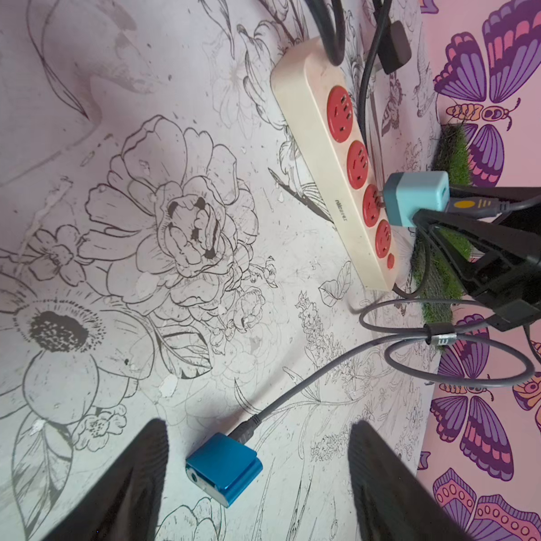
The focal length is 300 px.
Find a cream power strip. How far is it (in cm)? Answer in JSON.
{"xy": [307, 81], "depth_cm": 19.7}
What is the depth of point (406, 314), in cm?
49.1
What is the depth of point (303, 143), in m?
0.235
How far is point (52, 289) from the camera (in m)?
0.127
